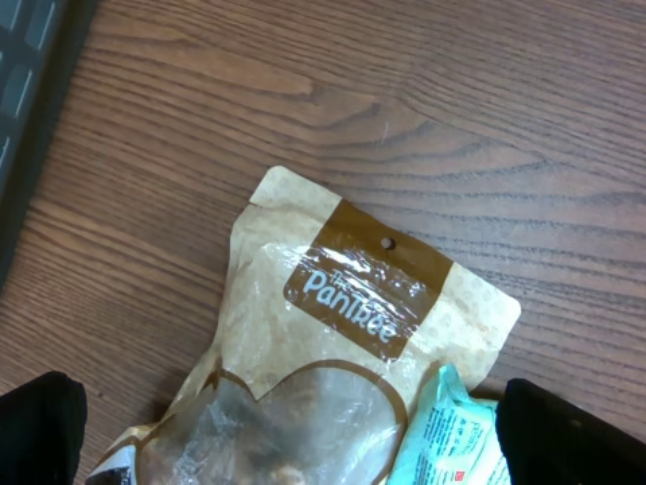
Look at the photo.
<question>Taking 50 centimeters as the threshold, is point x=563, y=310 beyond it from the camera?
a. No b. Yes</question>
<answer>a. No</answer>
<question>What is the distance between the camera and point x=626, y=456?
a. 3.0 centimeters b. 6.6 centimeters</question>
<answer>b. 6.6 centimeters</answer>
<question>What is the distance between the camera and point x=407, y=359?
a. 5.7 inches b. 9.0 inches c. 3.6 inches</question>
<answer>b. 9.0 inches</answer>
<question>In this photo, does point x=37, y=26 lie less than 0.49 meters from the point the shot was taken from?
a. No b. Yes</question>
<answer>b. Yes</answer>
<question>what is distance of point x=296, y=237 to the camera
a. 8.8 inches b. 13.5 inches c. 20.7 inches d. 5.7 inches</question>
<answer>a. 8.8 inches</answer>
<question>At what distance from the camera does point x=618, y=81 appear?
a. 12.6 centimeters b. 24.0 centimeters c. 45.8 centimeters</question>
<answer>b. 24.0 centimeters</answer>
